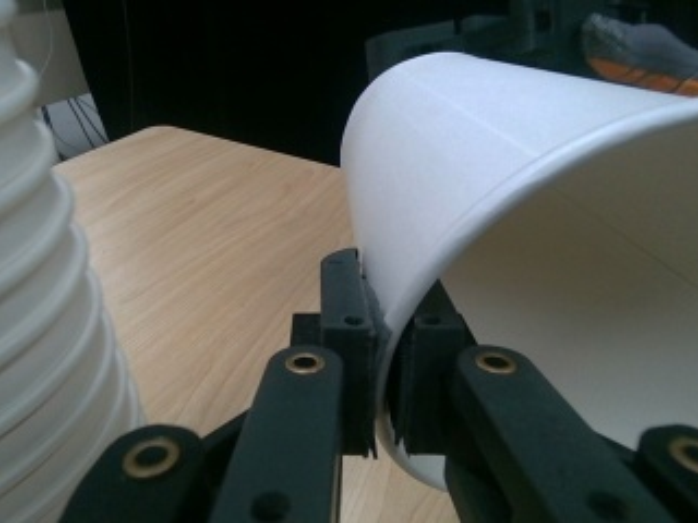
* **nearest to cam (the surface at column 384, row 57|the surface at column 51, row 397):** The surface at column 51, row 397.
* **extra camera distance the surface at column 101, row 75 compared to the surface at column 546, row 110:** 1236 millimetres.
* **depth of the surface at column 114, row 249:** 371 millimetres.
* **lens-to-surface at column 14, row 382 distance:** 90 millimetres.
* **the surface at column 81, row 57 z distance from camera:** 1297 millimetres.
